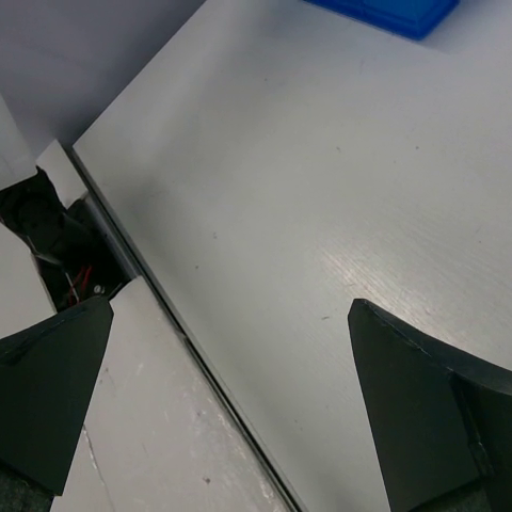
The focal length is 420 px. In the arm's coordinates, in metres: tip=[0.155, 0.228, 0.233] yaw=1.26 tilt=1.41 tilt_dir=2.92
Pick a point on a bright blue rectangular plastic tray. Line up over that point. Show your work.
Bright blue rectangular plastic tray: pixel (411, 18)
Going straight down, the gripper lands at: (381, 403)
Offset right in the image ≈ 0.096 m
Offset up in the image ≈ 0.356 m
Image right, in the arm's axes = (cos(yaw), sin(yaw)) = (cos(1.26), sin(1.26)) = (0.306, 0.952)
Image up, in the arm's axes = (-sin(yaw), cos(yaw)) = (-0.952, 0.306)
Move = offset right × image right + offset up × image up = 0.096 × (0.306, 0.952) + 0.356 × (-0.952, 0.306) = (-0.310, 0.200) m
Goal = tip + move = (0.155, 0.228) + (-0.310, 0.200) = (-0.155, 0.428) m
Distance to move = √((-0.310)² + 0.200²) = 0.369 m
Lined up to begin with (within 0.02 m)? 0.369 ≥ 0.02, so no
